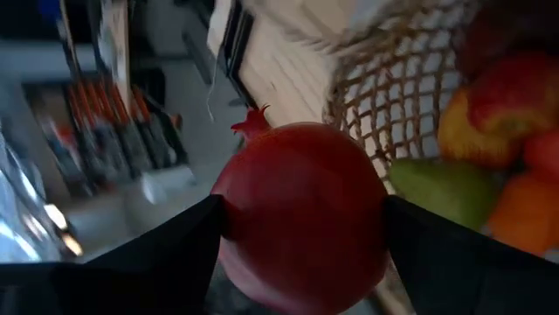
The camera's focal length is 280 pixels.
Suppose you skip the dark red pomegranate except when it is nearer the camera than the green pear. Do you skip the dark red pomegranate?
no
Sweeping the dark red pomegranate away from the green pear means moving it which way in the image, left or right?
left
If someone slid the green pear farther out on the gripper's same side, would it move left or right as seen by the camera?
right
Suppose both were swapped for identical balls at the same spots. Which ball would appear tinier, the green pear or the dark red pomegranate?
the green pear
